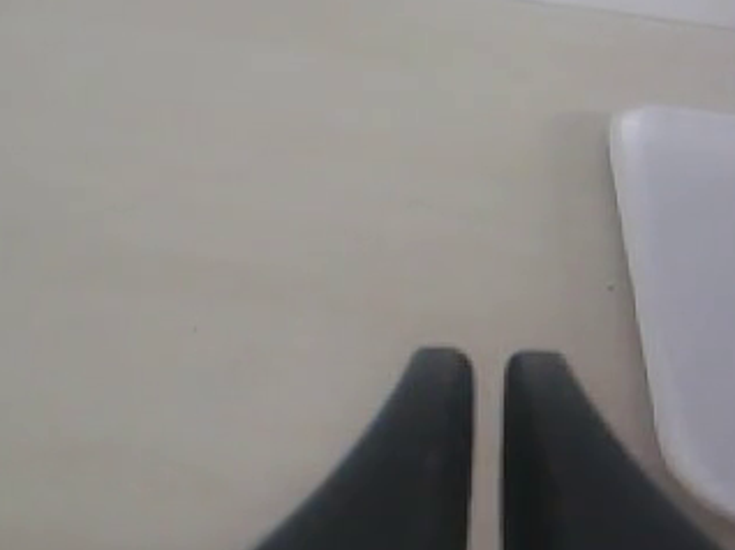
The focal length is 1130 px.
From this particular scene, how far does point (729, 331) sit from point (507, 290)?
85 mm

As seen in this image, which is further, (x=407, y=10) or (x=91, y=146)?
(x=407, y=10)

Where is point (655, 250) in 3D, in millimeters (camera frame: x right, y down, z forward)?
(119, -9, 461)

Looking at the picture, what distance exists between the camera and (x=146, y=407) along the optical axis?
37.4 centimetres

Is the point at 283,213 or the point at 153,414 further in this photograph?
the point at 283,213

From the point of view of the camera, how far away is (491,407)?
0.103m

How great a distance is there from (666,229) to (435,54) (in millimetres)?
178

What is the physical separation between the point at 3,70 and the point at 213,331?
0.674 feet

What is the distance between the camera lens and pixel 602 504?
8.1 centimetres

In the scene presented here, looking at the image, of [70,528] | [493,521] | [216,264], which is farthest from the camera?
[216,264]

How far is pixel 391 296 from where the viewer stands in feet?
1.390

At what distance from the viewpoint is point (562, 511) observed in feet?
0.265

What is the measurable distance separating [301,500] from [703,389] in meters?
0.147

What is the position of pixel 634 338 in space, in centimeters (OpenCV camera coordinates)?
(9.8, 2.4, 41.4)

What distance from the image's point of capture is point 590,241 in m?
0.463

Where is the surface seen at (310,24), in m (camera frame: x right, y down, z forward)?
(-0.030, -0.133, 0.604)

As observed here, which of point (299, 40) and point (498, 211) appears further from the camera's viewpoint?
point (299, 40)

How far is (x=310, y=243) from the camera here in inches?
17.62

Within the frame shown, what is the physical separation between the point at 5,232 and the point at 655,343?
9.51 inches

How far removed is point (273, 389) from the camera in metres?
0.383

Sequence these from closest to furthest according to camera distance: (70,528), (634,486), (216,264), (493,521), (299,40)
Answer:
(634,486)
(493,521)
(70,528)
(216,264)
(299,40)

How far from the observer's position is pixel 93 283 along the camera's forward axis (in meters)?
0.420

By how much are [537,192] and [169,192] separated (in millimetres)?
153
